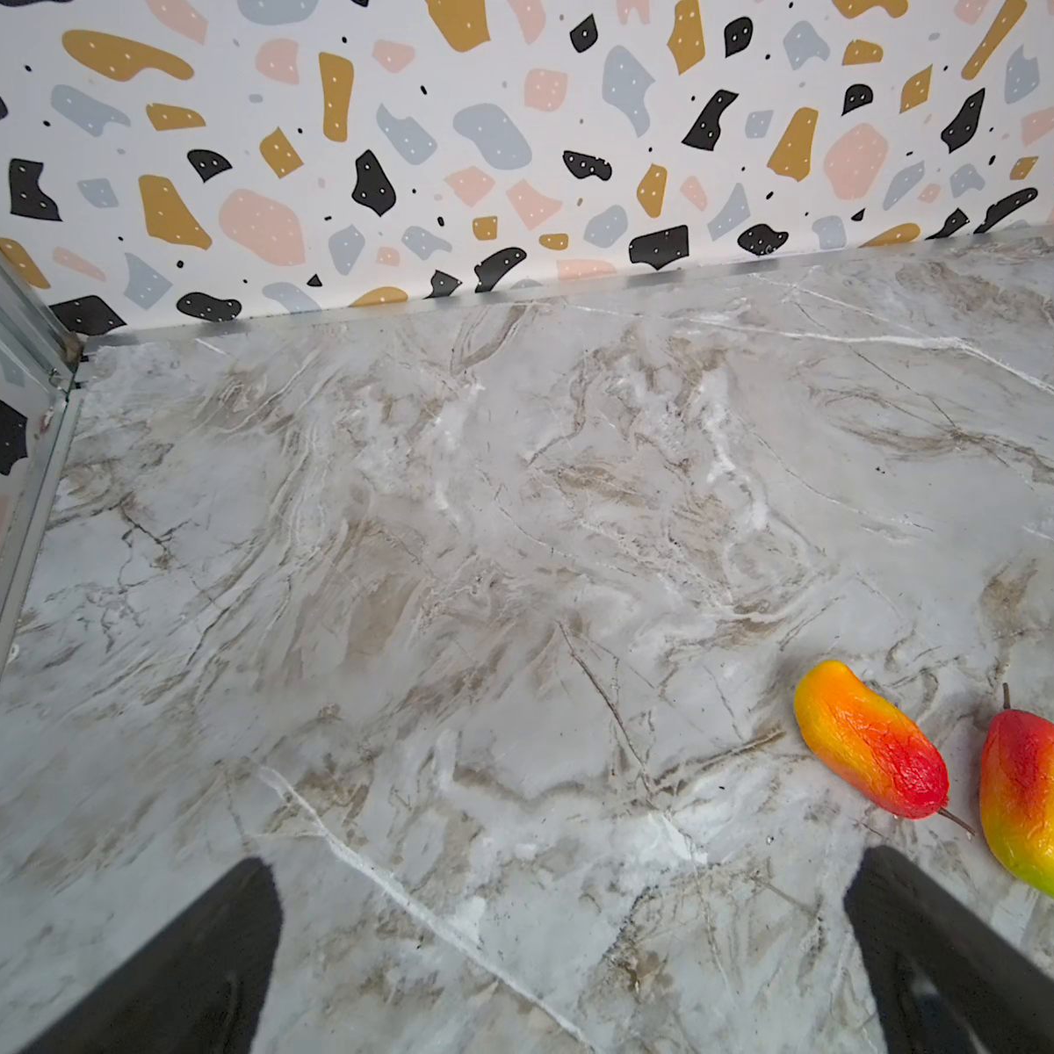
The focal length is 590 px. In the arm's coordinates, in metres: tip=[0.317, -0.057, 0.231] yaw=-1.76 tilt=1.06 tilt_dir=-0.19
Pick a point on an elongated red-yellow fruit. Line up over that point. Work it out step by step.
Elongated red-yellow fruit: at (864, 737)
Going straight down, the gripper lands at: (557, 948)
Offset right in the picture ≈ 0.151 m
Offset up in the picture ≈ 0.079 m
Picture right, in the arm's axes = (cos(yaw), sin(yaw)) = (cos(-1.76), sin(-1.76)) = (-0.188, -0.982)
Picture up, in the arm's axes = (-sin(yaw), cos(yaw)) = (0.982, -0.188)
Move = offset right × picture right + offset up × picture up = 0.151 × (-0.188, -0.982) + 0.079 × (0.982, -0.188) = (0.049, -0.163) m
New position = tip + move = (0.317, -0.057) + (0.049, -0.163) = (0.366, -0.220) m
Length of the move = √(0.049² + (-0.163)²) = 0.170 m
Lined up before moving (within 0.02 m)? 0.170 ≥ 0.02, so no
